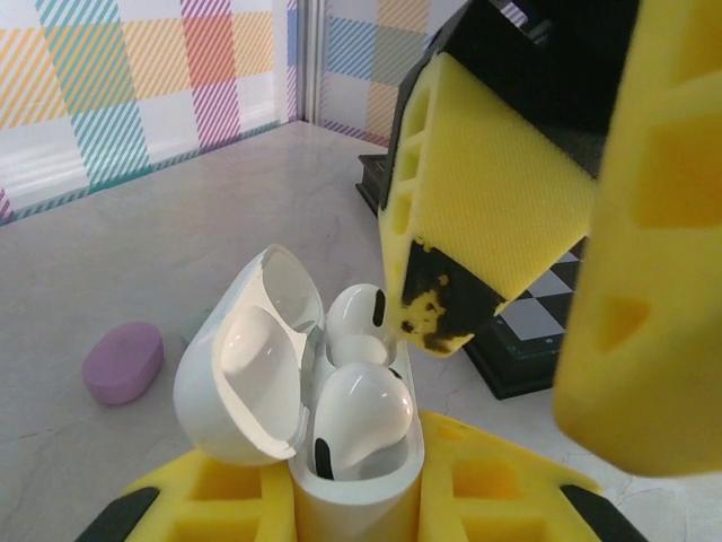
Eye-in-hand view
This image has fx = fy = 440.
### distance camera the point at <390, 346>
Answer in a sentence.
It's 9.3 centimeters away.

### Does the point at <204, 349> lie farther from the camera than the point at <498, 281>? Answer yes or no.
no

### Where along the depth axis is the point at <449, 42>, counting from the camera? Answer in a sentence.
I'd estimate 9.1 centimeters.

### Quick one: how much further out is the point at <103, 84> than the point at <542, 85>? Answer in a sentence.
The point at <103, 84> is 41.5 centimeters farther back.

